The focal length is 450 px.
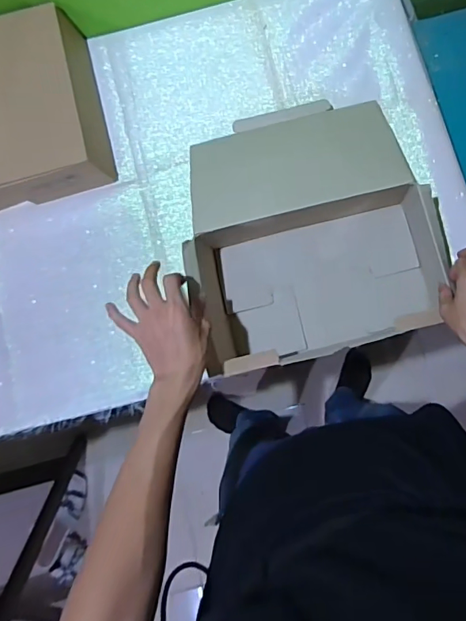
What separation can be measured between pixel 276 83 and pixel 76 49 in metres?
0.323

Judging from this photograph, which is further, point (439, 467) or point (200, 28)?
point (200, 28)

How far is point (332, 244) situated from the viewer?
0.710 metres

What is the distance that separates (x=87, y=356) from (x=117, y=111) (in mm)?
413

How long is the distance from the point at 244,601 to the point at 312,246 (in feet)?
1.518

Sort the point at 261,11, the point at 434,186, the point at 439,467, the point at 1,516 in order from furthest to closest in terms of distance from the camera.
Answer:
1. the point at 1,516
2. the point at 261,11
3. the point at 434,186
4. the point at 439,467

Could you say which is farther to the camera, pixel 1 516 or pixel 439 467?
pixel 1 516

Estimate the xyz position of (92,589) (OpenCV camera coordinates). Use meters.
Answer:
(-0.103, 0.211, 0.427)

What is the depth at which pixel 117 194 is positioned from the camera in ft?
2.549

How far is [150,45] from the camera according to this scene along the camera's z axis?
2.547 ft

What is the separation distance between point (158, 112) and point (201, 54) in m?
0.128

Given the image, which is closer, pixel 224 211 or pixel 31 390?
pixel 224 211

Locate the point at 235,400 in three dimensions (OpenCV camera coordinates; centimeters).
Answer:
(2.7, 25.9, 149.9)

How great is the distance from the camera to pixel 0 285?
825 millimetres

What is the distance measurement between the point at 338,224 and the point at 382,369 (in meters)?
0.842

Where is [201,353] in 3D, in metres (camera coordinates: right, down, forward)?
(-0.029, 0.042, 0.558)

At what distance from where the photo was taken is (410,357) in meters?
1.395

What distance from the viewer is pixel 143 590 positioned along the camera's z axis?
0.436m

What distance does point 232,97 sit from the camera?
0.749 meters

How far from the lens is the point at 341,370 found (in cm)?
143.6

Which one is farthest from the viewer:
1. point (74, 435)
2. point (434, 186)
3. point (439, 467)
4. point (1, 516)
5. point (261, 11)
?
point (1, 516)

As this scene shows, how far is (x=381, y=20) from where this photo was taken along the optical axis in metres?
0.678

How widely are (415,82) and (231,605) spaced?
737mm
